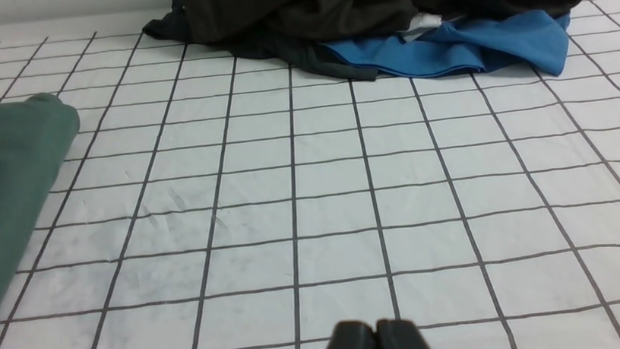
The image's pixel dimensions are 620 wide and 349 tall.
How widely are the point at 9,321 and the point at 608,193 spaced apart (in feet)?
1.124

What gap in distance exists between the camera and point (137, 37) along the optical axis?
715 mm

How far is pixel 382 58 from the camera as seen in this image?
0.581 m

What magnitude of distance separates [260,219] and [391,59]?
225 millimetres

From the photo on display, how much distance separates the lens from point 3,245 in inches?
15.33

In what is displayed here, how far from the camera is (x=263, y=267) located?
15.02 inches

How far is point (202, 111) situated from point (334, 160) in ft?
0.461

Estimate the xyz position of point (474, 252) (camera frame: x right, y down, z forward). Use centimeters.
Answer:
(9.0, 4.3, 37.3)

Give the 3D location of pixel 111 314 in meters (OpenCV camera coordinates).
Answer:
(-0.102, 0.072, 0.363)

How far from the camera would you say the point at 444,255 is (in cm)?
37.3

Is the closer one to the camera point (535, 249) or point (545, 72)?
point (535, 249)

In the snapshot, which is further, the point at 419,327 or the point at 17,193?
the point at 17,193

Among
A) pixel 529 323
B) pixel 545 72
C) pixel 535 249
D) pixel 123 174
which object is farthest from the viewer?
pixel 545 72

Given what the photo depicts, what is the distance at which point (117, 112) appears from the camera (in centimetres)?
57.1

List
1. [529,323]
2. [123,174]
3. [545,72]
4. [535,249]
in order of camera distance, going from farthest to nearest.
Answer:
[545,72], [123,174], [535,249], [529,323]

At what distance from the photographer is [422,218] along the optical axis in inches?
15.93

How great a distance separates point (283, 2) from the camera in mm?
600

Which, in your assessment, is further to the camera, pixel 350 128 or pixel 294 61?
pixel 294 61

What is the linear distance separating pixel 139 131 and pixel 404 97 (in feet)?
0.677

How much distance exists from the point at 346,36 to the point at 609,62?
0.220 m

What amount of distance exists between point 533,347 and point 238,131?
0.286 m

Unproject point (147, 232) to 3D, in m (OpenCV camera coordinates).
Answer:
(-0.098, 0.035, 0.423)

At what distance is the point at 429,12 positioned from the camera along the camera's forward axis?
611 millimetres
